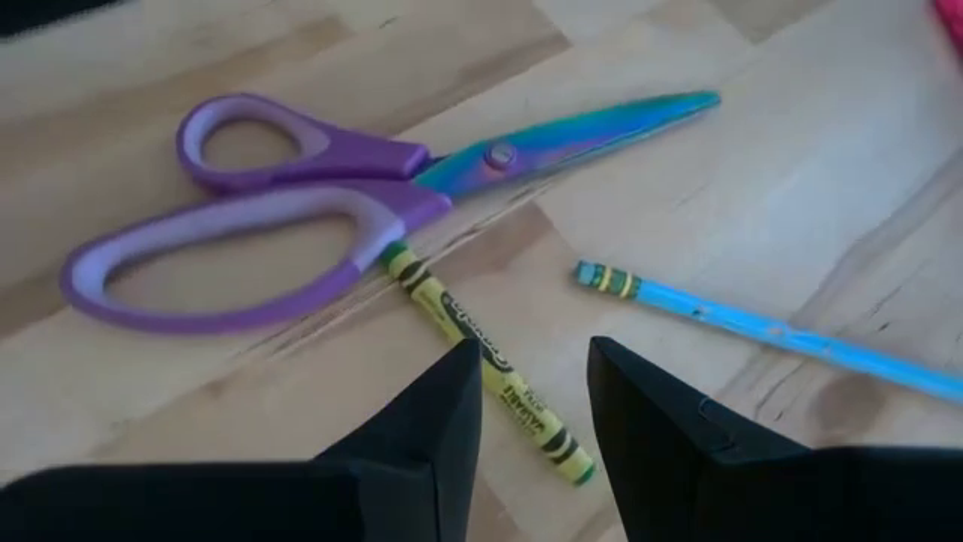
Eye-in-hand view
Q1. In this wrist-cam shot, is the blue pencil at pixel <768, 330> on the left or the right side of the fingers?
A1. right

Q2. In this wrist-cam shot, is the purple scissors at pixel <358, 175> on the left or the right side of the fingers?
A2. left

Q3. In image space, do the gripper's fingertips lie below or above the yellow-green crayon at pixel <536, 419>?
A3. In the camera image, the gripper's fingertips are above the yellow-green crayon at pixel <536, 419>.

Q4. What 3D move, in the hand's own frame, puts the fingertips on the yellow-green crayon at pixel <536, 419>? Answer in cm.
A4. 0.3 cm to the right, 3.1 cm down and 1.8 cm forward.

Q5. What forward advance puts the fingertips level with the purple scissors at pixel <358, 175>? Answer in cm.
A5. Close to 6.1 cm.

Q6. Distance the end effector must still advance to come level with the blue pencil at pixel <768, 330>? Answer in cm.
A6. 4.5 cm along the approach axis.

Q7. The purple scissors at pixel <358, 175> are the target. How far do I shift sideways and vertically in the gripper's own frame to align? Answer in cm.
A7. You'd move 5.2 cm to the left and 3.0 cm up.

